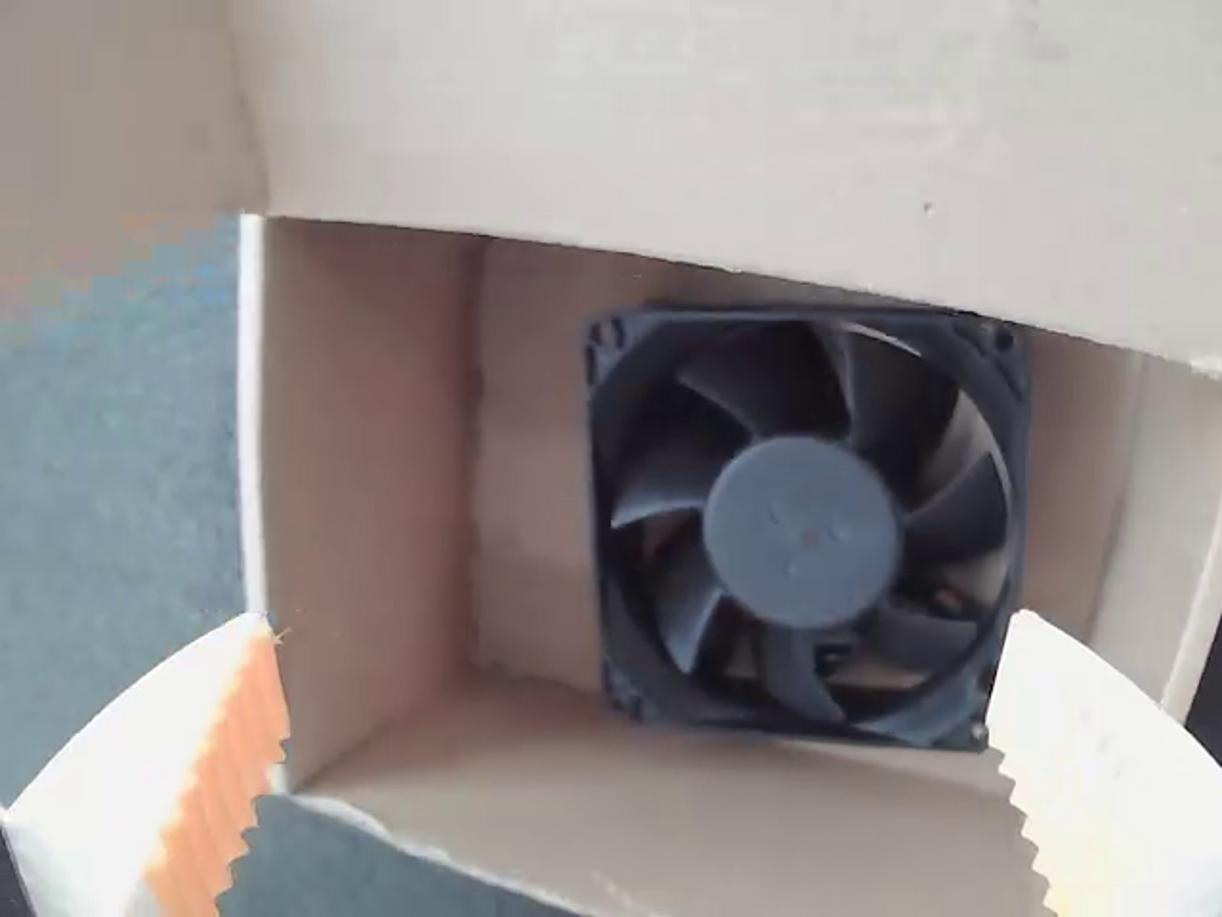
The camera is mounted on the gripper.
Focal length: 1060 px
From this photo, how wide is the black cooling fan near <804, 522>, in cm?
9.4 cm
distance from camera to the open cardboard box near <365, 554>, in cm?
23.0 cm
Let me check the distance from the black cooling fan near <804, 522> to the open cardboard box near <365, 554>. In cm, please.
9.6 cm
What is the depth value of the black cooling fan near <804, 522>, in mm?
217 mm
